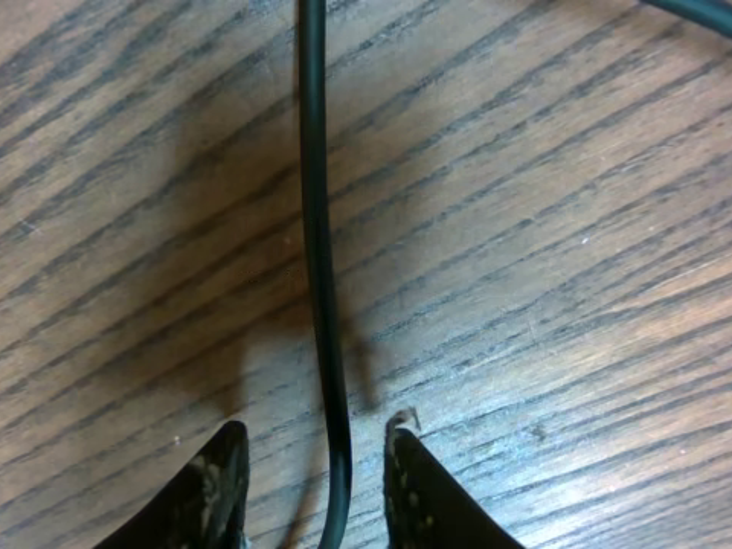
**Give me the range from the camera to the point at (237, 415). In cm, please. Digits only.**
10.4

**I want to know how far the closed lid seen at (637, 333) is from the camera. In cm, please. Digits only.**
Not in view

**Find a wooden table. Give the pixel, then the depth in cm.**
(19, 229), 8.8 cm

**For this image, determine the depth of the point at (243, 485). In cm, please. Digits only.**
8.9

